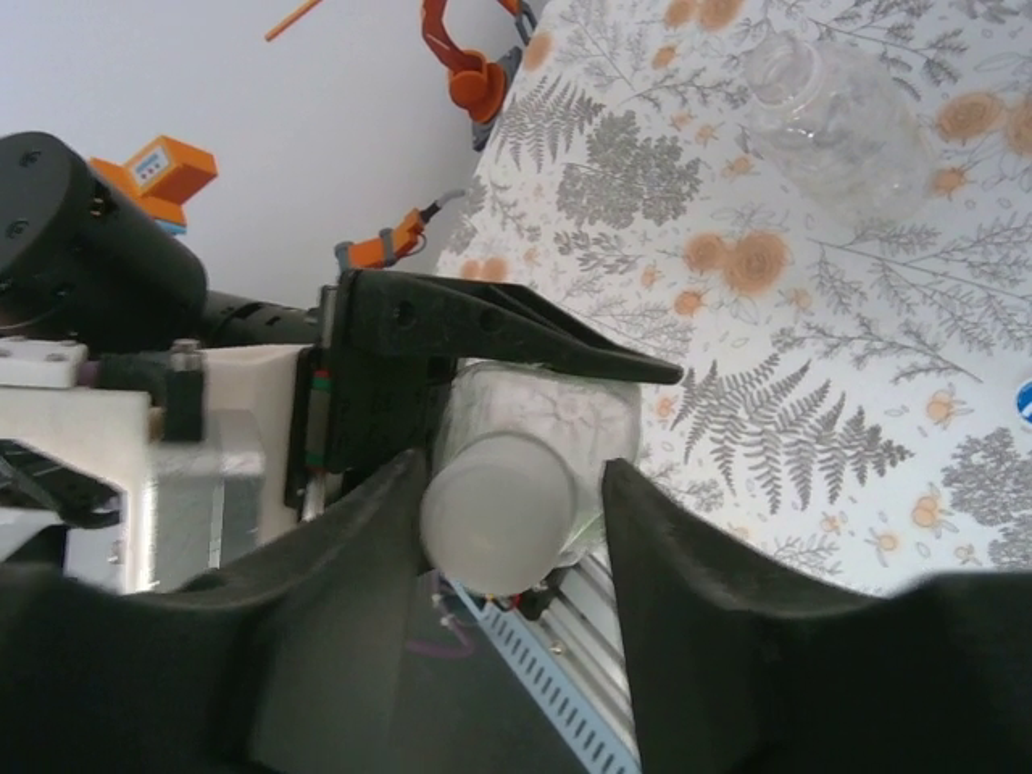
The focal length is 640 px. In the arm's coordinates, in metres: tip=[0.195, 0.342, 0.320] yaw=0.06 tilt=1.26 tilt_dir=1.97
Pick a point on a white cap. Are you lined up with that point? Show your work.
White cap: at (494, 515)
Going straight down, the gripper lands at: (511, 466)
Offset right in the picture ≈ 0.005 m, after correcting for the viewing angle (in raw pixels, the point is left of the landing spot)
Offset up in the picture ≈ -0.011 m
Picture right, in the arm's axes = (cos(yaw), sin(yaw)) = (cos(0.06), sin(0.06)) = (0.998, 0.060)
Picture up, in the arm's axes = (-sin(yaw), cos(yaw)) = (-0.060, 0.998)
Move = offset right × picture right + offset up × picture up = 0.005 × (0.998, 0.060) + (-0.011) × (-0.060, 0.998) = (0.006, -0.011) m
Target = tip + move = (0.195, 0.342) + (0.006, -0.011) = (0.201, 0.331) m
Distance to move = √(0.006² + (-0.011)²) = 0.013 m
Lined up (within 0.02 m)? 0.013 < 0.02, so yes
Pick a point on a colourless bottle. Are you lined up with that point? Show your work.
Colourless bottle: at (831, 115)
Going straight down, the gripper lands at: (511, 466)
Offset right in the picture ≈ 0.026 m
Offset up in the picture ≈ 0.177 m
Picture right, in the arm's axes = (cos(yaw), sin(yaw)) = (cos(0.06), sin(0.06)) = (0.998, 0.060)
Picture up, in the arm's axes = (-sin(yaw), cos(yaw)) = (-0.060, 0.998)
Move = offset right × picture right + offset up × picture up = 0.026 × (0.998, 0.060) + 0.177 × (-0.060, 0.998) = (0.015, 0.178) m
Target = tip + move = (0.195, 0.342) + (0.015, 0.178) = (0.210, 0.520) m
Distance to move = √(0.015² + 0.178²) = 0.179 m
Lined up (within 0.02 m)? 0.179 ≥ 0.02, so no
